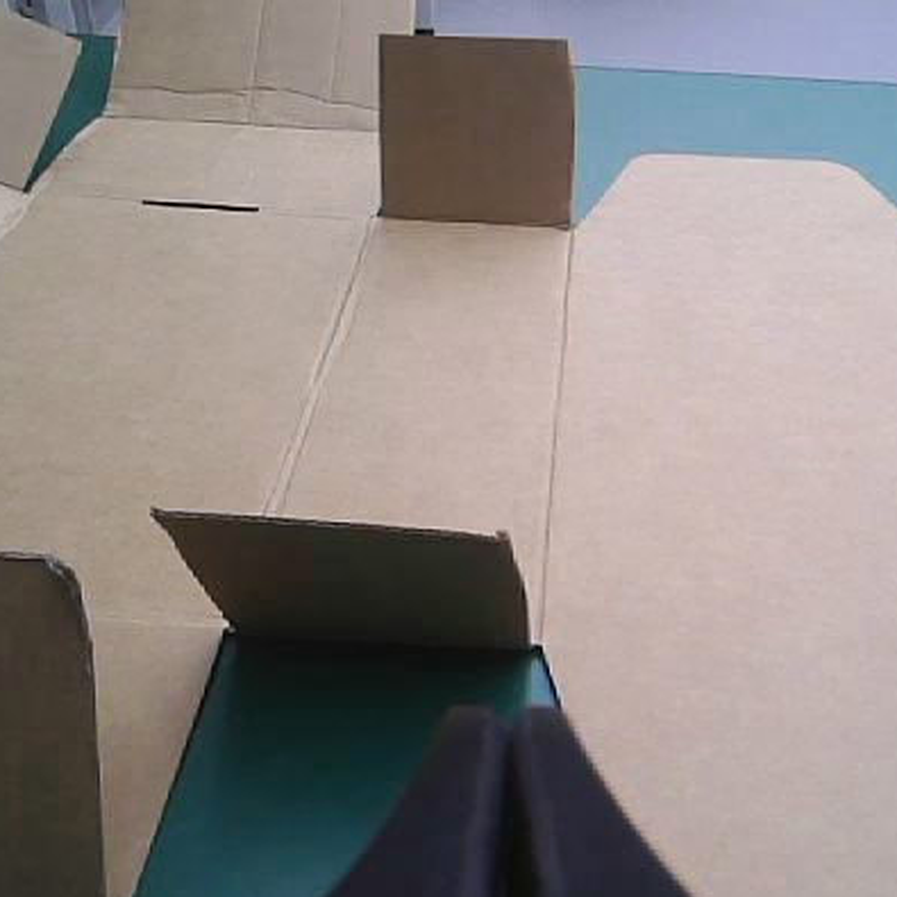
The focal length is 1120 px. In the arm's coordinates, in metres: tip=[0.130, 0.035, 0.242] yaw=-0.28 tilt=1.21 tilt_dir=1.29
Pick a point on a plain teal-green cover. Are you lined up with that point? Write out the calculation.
Plain teal-green cover: pixel (309, 736)
Going straight down, the gripper lands: below the picture
Offset right in the picture ≈ -0.051 m
Offset up in the picture ≈ 0.124 m
Picture right, in the arm's axes = (cos(yaw), sin(yaw)) = (cos(-0.28), sin(-0.28)) = (0.961, -0.276)
Picture up, in the arm's axes = (-sin(yaw), cos(yaw)) = (0.276, 0.961)
Move = offset right · picture right + offset up · picture up = -0.051 · (0.961, -0.276) + 0.124 · (0.276, 0.961) = (-0.015, 0.133) m
New position = tip + move = (0.130, 0.035) + (-0.015, 0.133) = (0.115, 0.168) m
Length of the move = √((-0.015)² + 0.133²) = 0.134 m
Lined up (within 0.02 m)? 0.134 ≥ 0.02, so no
